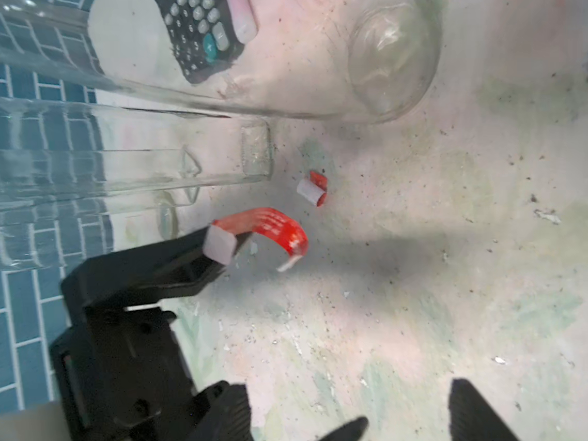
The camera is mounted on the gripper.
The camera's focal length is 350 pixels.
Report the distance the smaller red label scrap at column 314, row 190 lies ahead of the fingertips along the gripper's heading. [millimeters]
About 184 millimeters.

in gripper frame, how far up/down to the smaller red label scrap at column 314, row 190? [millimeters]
Down by 30 millimeters.

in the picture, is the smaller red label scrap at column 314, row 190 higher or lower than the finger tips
Higher.

